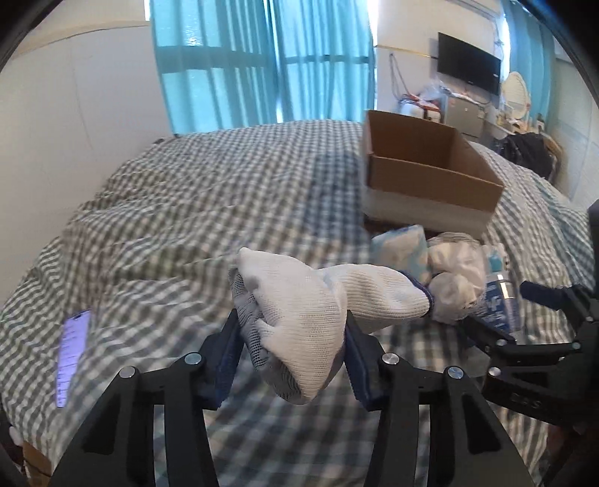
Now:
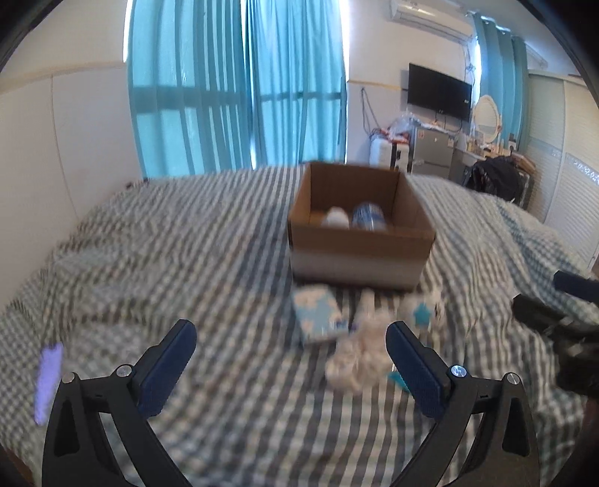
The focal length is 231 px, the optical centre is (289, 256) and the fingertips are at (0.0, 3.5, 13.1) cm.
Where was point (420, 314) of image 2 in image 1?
[495, 262]
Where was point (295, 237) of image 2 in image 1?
[376, 174]
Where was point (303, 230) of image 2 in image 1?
[386, 166]
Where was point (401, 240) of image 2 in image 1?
[474, 186]
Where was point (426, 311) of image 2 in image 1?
[499, 260]
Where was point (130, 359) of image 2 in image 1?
[179, 317]
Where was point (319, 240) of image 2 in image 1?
[399, 179]
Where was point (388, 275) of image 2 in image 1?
[459, 223]
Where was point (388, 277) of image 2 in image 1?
[458, 225]
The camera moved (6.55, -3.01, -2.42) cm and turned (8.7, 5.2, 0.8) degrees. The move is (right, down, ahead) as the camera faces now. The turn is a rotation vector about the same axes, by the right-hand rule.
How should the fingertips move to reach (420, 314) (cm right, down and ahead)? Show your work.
Match in image 1: (495, 262)
Lens distortion: too large to triangulate
Depth by eye ≈ 22.5 cm
Right of the camera ≈ 14.7 cm
Down from the camera ≈ 6.6 cm
From the fingertips = (right, down, depth) - fingertips = (14.7, 6.6, 22.5) - (0.0, 3.5, 13.1) = (14.7, 3.1, 9.4) cm
Would the fingertips close on that exact spot? no
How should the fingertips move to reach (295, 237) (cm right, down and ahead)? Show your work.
Match in image 1: (376, 174)
Lens distortion: too large to triangulate
Depth by eye ≈ 27.9 cm
Right of the camera = (x - centre x) * depth / focal length = (295 - 289) * 27.9 / 231 = 0.7 cm
Down from the camera = (y - centre y) * depth / focal length = (237 - 256) * 27.9 / 231 = -2.3 cm
From the fingertips = (right, down, depth) - fingertips = (0.7, -2.3, 27.9) - (0.0, 3.5, 13.1) = (0.7, -5.8, 14.8) cm
Would the fingertips close on that exact spot? no
